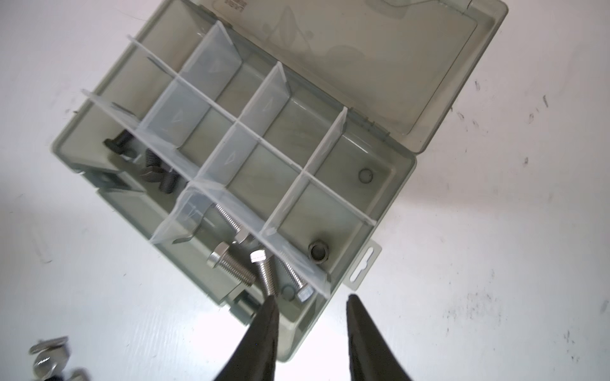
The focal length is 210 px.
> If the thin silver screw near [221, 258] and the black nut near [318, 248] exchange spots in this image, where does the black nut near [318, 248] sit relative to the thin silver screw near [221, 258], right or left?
left
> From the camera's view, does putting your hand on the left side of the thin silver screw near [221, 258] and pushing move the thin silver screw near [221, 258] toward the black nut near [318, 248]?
yes
